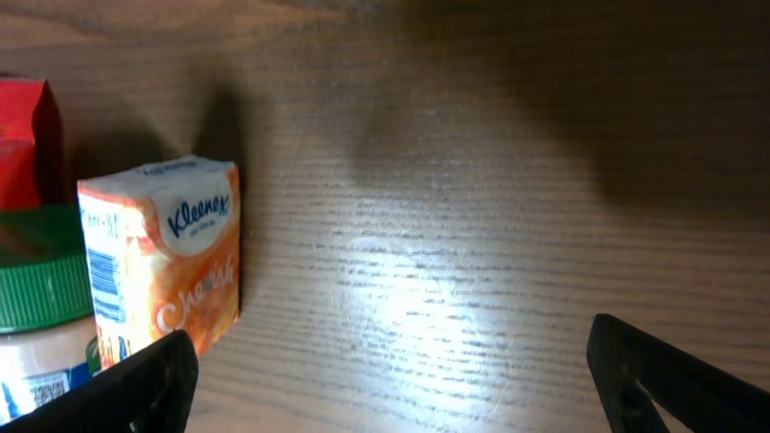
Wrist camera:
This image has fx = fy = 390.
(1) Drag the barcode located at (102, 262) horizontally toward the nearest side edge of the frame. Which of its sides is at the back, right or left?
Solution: right
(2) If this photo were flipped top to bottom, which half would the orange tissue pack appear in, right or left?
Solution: left
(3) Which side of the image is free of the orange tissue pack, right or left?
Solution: right
